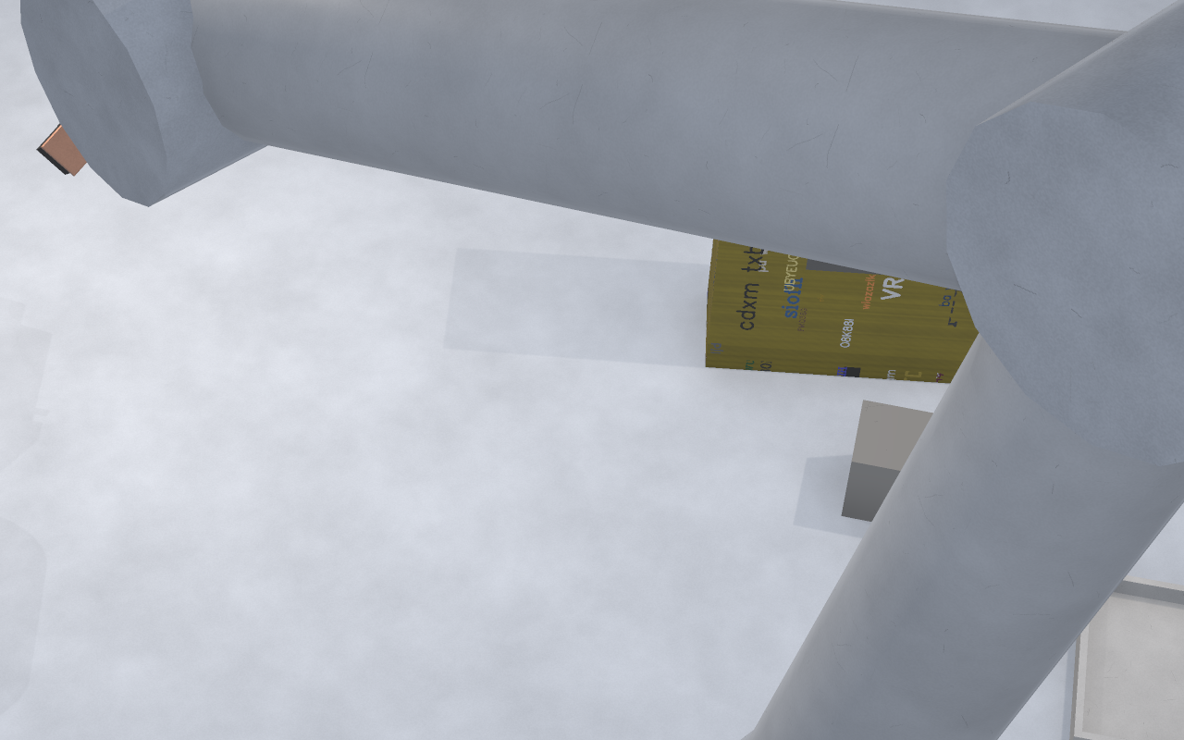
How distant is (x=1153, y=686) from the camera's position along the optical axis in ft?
3.997

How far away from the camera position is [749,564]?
1.268 m

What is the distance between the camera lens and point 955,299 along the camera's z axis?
1.316 metres

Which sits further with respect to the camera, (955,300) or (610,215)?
(955,300)

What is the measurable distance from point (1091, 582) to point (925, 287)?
60.3 centimetres

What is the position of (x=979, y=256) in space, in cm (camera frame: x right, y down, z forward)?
(10.6, -3.1, 61.9)

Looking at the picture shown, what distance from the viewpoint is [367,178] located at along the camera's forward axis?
4.837 ft

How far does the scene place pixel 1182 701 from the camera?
3.978ft

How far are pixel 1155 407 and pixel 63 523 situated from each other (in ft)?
2.668

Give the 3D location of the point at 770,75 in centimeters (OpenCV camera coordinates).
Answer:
(5.4, -8.9, 68.1)

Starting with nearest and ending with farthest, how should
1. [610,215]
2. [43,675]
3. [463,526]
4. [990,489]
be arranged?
[990,489], [610,215], [43,675], [463,526]

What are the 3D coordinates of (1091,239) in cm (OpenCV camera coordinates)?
(12.9, -3.4, 58.1)

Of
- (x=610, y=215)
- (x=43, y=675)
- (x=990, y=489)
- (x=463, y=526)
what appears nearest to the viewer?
(x=990, y=489)

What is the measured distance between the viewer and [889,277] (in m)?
1.306

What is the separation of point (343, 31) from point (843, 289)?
1.821 feet

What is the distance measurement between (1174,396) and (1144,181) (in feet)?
0.205

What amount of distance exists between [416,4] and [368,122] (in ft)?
0.155

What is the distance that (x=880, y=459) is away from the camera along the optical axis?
4.141 feet

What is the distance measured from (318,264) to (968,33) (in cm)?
81.7

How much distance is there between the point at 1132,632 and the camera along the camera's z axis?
124.3cm

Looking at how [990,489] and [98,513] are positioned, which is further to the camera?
[98,513]

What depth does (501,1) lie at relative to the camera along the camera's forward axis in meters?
0.773

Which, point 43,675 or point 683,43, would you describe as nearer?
point 683,43
